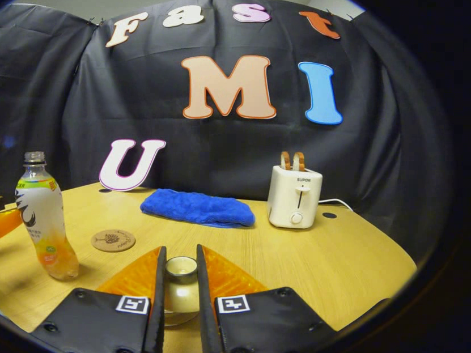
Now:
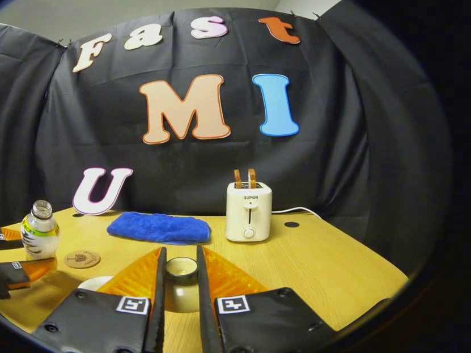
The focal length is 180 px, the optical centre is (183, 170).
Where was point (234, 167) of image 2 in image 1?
[280, 150]
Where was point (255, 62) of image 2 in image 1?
[301, 50]
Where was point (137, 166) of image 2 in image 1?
[172, 140]
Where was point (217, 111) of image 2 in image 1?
[263, 91]
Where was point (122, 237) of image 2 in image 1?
[158, 215]
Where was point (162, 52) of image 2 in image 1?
[204, 31]
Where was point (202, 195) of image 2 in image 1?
[241, 177]
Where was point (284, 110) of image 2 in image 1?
[329, 99]
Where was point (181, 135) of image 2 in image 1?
[224, 111]
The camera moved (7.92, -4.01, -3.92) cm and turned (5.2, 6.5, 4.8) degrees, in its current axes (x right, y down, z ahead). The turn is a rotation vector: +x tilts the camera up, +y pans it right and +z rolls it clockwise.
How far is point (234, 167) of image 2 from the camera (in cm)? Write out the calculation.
Same point in image 1: (280, 150)
Lens distortion: too large to triangulate
Depth ≈ 73.0 cm
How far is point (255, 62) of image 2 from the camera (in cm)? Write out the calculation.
Same point in image 1: (301, 50)
Lens distortion: too large to triangulate
Depth ≈ 64.2 cm
